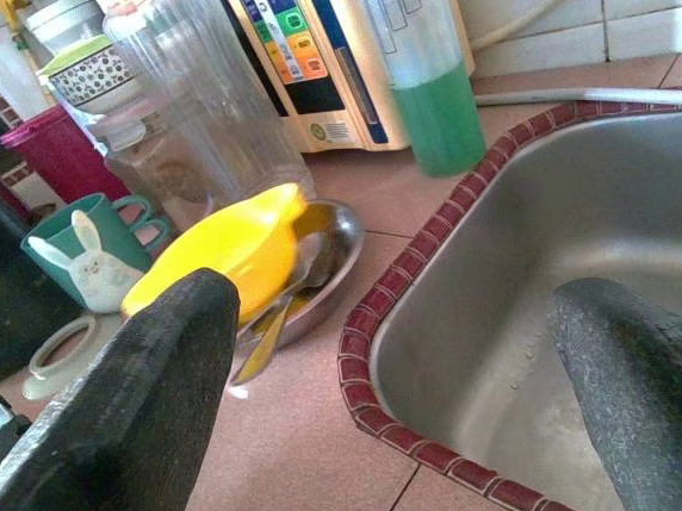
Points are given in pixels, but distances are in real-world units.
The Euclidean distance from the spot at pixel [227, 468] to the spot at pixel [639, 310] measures 24 centimetres.
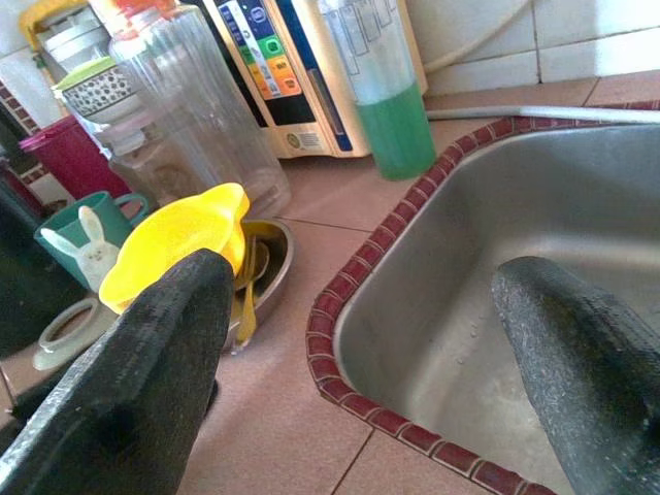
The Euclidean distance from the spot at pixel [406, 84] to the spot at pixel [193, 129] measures 20 centimetres.
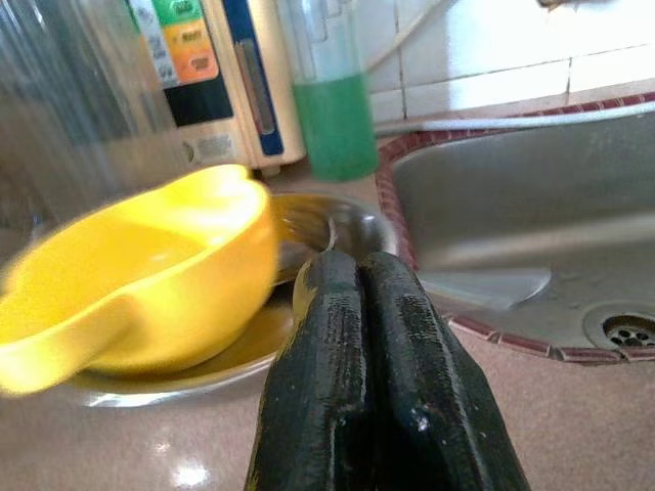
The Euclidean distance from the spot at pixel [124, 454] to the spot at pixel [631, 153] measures 50 centimetres.
